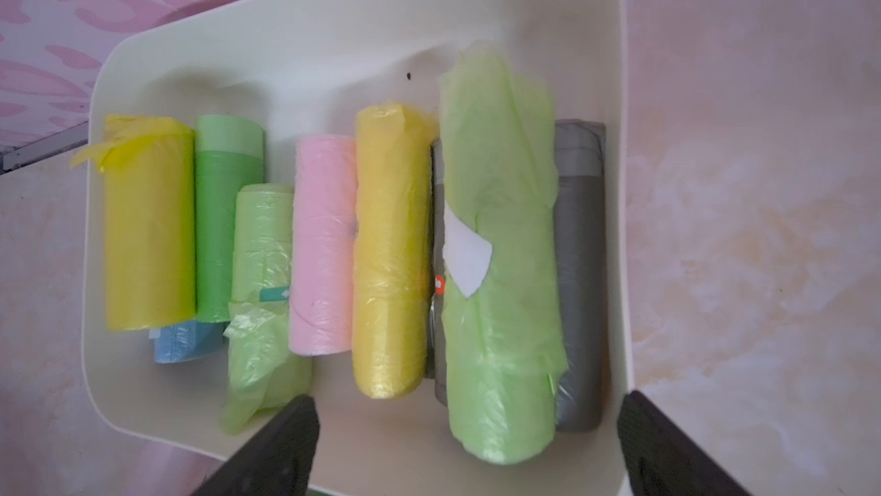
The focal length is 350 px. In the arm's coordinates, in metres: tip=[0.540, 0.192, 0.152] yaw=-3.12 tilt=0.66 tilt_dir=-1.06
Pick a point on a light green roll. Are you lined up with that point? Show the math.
Light green roll: at (505, 345)
Spot straight below the gripper: (503, 365)
Error right in the image ~ 0.001 m
Error up in the image ~ 0.007 m
Image right, in the arm's axes = (cos(yaw), sin(yaw)) = (cos(-3.12), sin(-3.12)) = (-1.000, -0.022)
Image up, in the arm's axes = (-sin(yaw), cos(yaw)) = (0.022, -1.000)
Move = error right * image right + error up * image up = 0.001 * (-1.000, -0.022) + 0.007 * (0.022, -1.000) = (-0.001, -0.007) m
New position = tip + move = (0.540, 0.192) + (-0.001, -0.007) = (0.539, 0.185) m
Distance to move = sqrt((-0.001)**2 + (-0.007)**2) = 0.007 m
Lined up (within 0.02 m)? 0.007 < 0.02, so yes
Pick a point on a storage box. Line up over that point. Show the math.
Storage box: at (293, 57)
Spot straight below the gripper: (503, 365)
Error right in the image ~ -0.162 m
Error up in the image ~ 0.174 m
Image right, in the arm's axes = (cos(yaw), sin(yaw)) = (cos(-3.12), sin(-3.12)) = (-1.000, -0.022)
Image up, in the arm's axes = (-sin(yaw), cos(yaw)) = (0.022, -1.000)
Move = error right * image right + error up * image up = -0.162 * (-1.000, -0.022) + 0.174 * (0.022, -1.000) = (0.166, -0.170) m
New position = tip + move = (0.540, 0.192) + (0.166, -0.170) = (0.706, 0.022) m
Distance to move = sqrt(0.166**2 + (-0.170)**2) = 0.238 m
Already lined up (within 0.02 m)? 0.238 >= 0.02, so no
